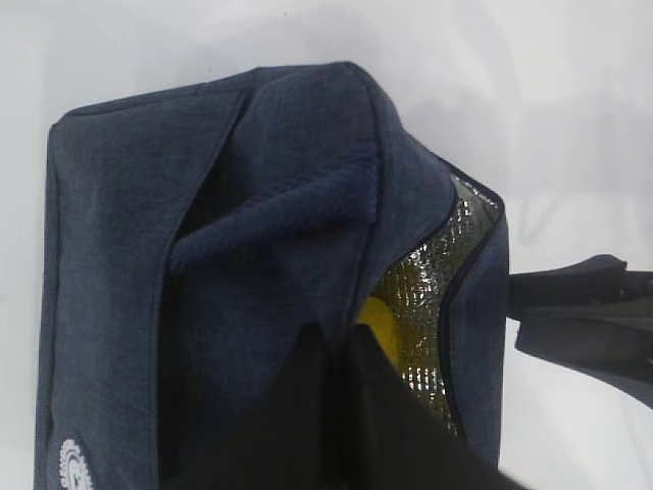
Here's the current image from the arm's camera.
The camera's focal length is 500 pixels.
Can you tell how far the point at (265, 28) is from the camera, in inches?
13.9 in
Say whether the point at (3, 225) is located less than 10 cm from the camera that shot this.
no
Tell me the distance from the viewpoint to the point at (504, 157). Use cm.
41.2 cm
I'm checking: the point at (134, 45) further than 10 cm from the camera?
yes
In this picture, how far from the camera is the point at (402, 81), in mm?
386 mm
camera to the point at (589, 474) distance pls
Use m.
0.414 m
